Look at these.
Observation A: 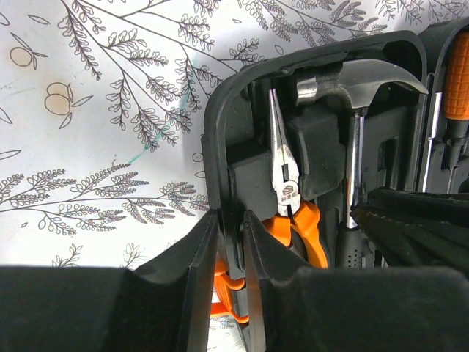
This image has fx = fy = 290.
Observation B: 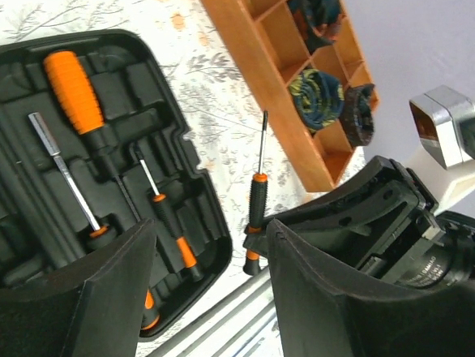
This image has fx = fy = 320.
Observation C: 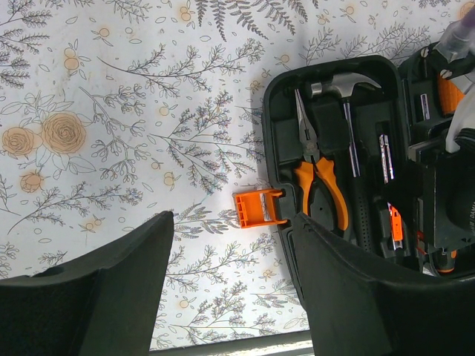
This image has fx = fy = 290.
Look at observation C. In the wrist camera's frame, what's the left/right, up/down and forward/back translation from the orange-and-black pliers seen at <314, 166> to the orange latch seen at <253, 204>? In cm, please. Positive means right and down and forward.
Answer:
-6.1, +3.8, +0.8
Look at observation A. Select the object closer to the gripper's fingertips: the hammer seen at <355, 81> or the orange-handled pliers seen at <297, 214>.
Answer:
orange-handled pliers
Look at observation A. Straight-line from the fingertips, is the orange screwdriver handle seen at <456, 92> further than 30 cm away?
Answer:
nope
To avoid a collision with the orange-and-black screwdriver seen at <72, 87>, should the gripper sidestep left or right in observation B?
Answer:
right
